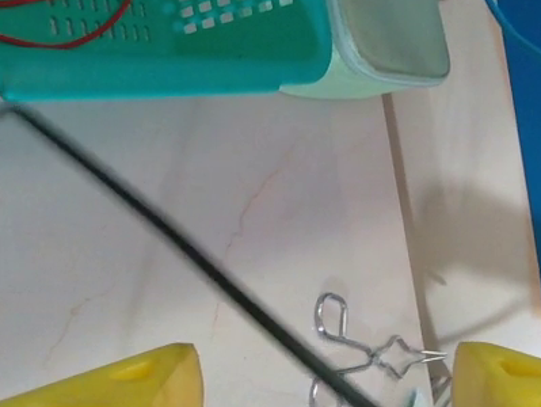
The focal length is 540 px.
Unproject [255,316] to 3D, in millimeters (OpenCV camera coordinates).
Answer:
(-10, 81, 391)

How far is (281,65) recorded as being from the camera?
0.897 feet

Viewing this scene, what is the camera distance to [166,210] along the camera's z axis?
13.37 inches

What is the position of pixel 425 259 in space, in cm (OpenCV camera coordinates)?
(20.1, 7.3, 68.3)

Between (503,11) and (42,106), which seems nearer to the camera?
(42,106)

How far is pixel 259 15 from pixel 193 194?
123 millimetres

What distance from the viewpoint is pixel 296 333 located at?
433 millimetres

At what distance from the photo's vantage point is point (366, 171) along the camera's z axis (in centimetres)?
55.0

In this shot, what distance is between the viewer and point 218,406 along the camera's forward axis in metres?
0.361

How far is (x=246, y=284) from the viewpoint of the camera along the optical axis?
0.392 metres

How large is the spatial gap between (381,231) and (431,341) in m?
0.222

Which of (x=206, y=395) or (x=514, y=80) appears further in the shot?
(x=514, y=80)

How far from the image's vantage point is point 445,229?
659mm

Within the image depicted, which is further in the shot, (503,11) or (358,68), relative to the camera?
(503,11)

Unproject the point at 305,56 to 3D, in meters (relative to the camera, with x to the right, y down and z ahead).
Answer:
(0.020, -0.084, 0.300)

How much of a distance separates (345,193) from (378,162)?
84 mm

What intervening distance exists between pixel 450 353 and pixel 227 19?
534mm

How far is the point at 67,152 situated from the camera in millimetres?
292

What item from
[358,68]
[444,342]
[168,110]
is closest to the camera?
[168,110]

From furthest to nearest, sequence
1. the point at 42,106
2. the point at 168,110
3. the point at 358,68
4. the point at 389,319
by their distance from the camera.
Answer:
the point at 389,319 > the point at 358,68 > the point at 168,110 > the point at 42,106

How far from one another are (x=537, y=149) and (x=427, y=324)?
268mm

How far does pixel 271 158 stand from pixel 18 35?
0.207 m

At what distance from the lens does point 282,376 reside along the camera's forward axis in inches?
16.34
